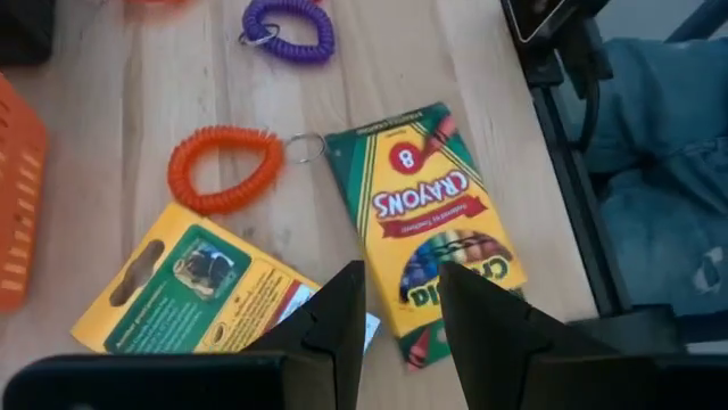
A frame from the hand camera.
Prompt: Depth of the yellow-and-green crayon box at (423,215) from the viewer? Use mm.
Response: 179 mm.

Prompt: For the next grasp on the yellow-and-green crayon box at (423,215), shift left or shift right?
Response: Right.

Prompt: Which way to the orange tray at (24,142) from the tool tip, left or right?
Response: Left.

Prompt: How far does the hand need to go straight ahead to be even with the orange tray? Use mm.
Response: 68 mm.

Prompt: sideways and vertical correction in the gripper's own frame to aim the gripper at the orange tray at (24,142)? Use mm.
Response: Left by 165 mm; up by 27 mm.

